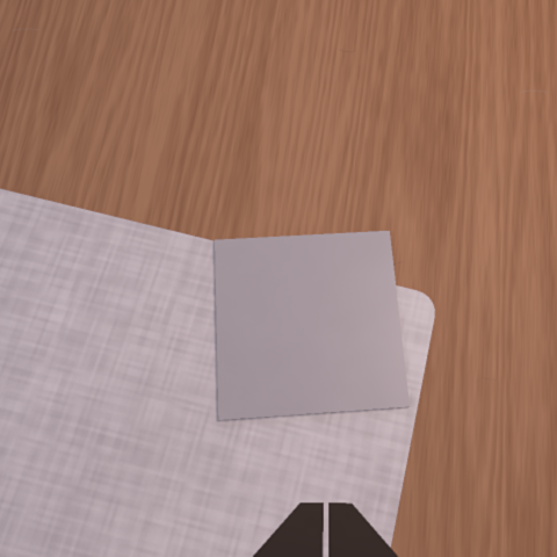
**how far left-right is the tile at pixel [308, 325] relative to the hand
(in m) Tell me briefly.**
Probably 0.010 m left.

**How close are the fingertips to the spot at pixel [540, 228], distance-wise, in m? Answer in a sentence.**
It's 0.307 m.

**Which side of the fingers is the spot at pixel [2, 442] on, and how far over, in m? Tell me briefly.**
0.170 m left, roughly.

